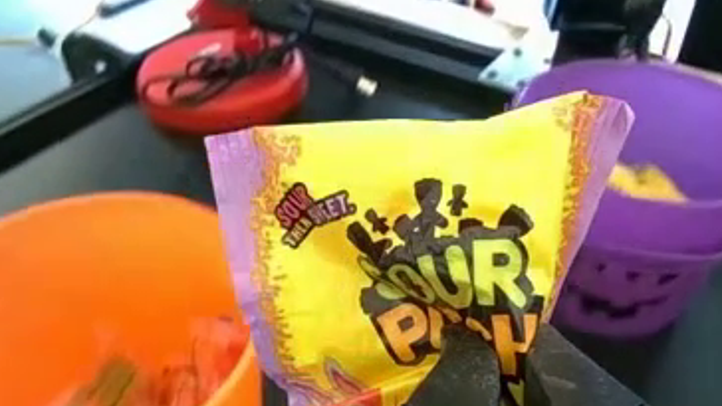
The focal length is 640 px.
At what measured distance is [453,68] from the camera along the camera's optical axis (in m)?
0.609

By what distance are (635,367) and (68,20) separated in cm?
292.9

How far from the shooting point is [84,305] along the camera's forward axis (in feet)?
1.028

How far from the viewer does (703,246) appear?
0.305m

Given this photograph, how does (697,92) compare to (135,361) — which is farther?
(697,92)

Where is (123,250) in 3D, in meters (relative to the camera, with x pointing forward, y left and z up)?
(0.307, 0.109, -0.023)

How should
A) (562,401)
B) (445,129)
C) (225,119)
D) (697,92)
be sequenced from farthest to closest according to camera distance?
1. (225,119)
2. (697,92)
3. (445,129)
4. (562,401)

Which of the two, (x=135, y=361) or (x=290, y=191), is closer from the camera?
(x=290, y=191)

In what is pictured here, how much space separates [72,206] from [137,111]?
309mm

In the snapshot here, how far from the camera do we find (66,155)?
1.760 ft

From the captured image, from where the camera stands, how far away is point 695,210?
0.290 m

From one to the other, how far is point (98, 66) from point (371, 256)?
0.584 meters

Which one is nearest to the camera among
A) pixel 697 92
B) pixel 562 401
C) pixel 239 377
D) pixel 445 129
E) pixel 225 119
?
pixel 562 401

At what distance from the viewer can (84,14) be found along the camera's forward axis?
2856 millimetres

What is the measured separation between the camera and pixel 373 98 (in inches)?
23.36

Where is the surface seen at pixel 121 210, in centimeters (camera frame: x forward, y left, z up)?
(30.0, 10.7, -0.4)

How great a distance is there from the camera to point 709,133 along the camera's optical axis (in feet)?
1.238

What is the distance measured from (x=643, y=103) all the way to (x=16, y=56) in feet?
8.788

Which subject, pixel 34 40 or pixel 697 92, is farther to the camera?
pixel 34 40

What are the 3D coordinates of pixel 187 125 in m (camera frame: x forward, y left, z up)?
(0.550, 0.142, 0.063)

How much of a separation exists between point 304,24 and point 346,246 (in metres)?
0.474

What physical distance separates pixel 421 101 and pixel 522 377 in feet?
1.688

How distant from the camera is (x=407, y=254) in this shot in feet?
0.355
